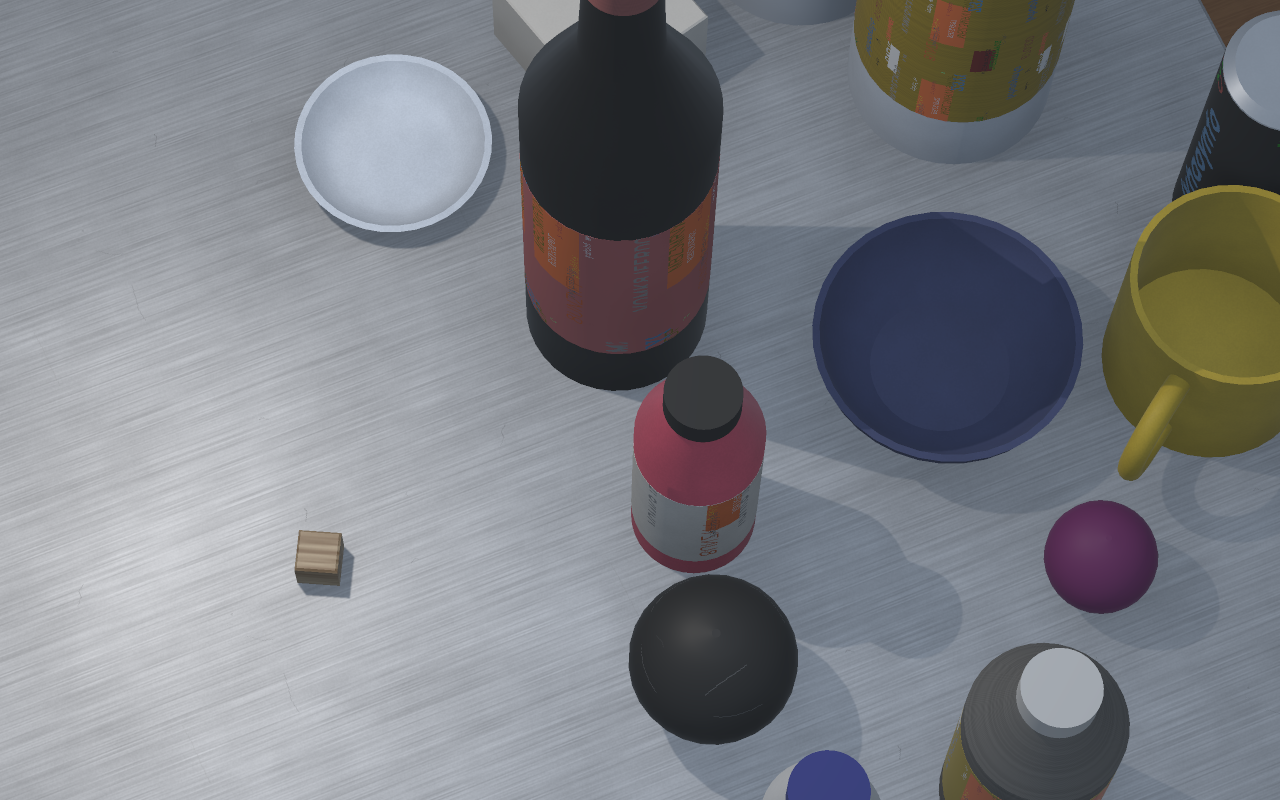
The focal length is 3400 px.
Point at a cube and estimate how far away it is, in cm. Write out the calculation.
Pixel: (319, 557)
Edges: (316, 583), (322, 532)
Size in pixels = sqrt((322 - 316)^2 + (583 - 532)^2) = 51 px
Real size: about 2.1 cm
Depth = focal length * real size / size in pixels = 3400 * 2.1 / 51 = 140.0 cm
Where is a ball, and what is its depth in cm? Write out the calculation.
Pixel: (1101, 557)
Edges: (1044, 557), (1157, 557)
Size in pixels = 1157 - 1044 = 113 px
Real size: about 4.5 cm
Depth = focal length * real size / size in pixels = 3400 * 4.5 / 113 = 135.4 cm
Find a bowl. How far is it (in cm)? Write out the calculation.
Pixel: (393, 143)
Edges: (294, 143), (491, 143)
Size in pixels = 491 - 294 = 197 px
Real size: about 8.3 cm
Depth = focal length * real size / size in pixels = 3400 * 8.3 / 197 = 143.2 cm
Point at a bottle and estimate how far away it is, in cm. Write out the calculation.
Pixel: (697, 466)
Edges: (633, 461), (762, 467)
Size in pixels = sqrt((762 - 633)^2 + (467 - 461)^2) = 129 px
Real size: about 4.9 cm
Depth = focal length * real size / size in pixels = 3400 * 4.9 / 129 = 129.1 cm
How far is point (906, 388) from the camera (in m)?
1.413
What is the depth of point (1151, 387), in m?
1.371
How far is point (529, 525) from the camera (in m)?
1.392
